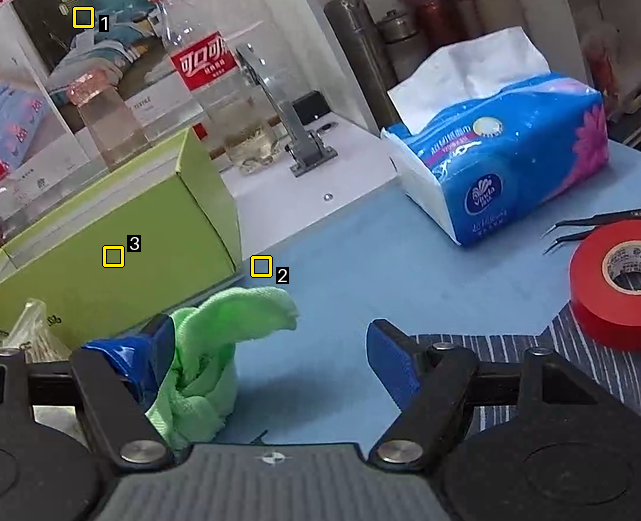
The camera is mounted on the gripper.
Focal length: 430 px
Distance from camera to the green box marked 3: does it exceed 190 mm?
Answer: Yes.
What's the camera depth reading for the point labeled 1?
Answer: 458 mm.
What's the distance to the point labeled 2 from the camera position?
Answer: 345 mm.
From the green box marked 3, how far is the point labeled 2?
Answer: 115 mm.
